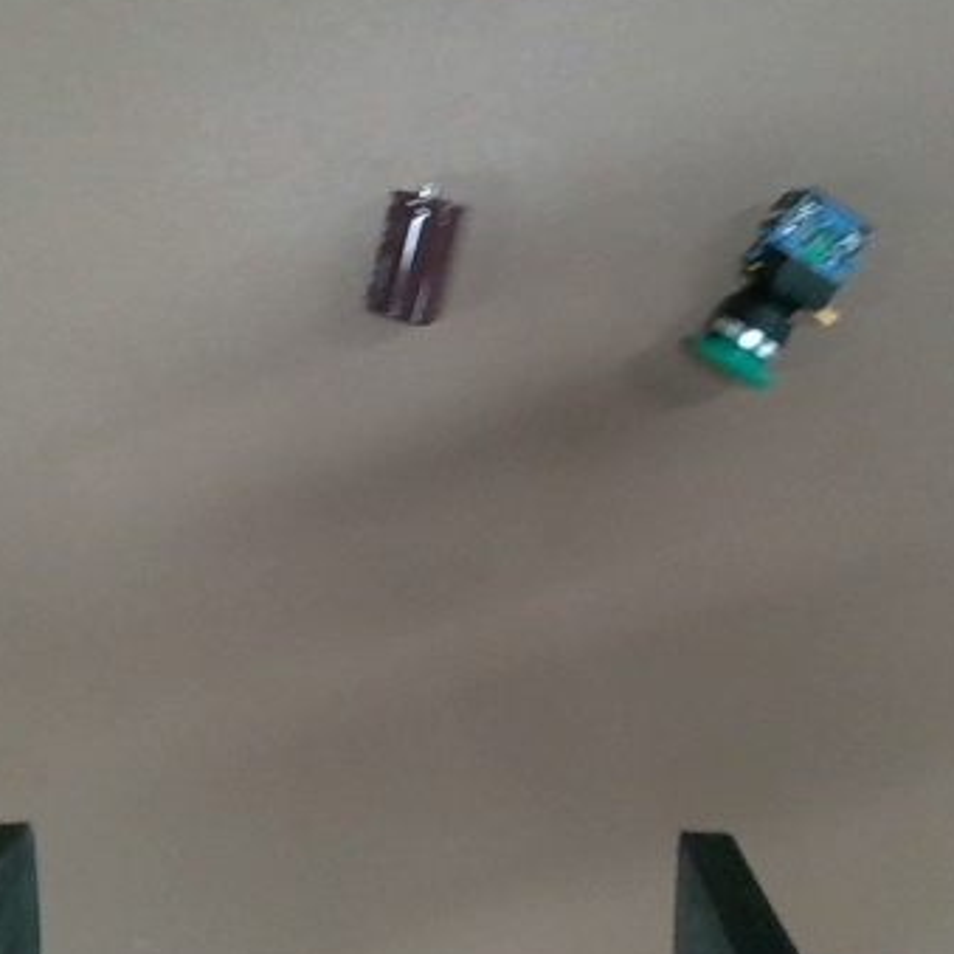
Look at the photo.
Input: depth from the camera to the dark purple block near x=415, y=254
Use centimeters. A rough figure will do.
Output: Its depth is about 44 cm.
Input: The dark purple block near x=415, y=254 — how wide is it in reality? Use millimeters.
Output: I'd estimate 29 mm.
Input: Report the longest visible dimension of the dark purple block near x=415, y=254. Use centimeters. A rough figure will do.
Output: Approximately 5 cm.
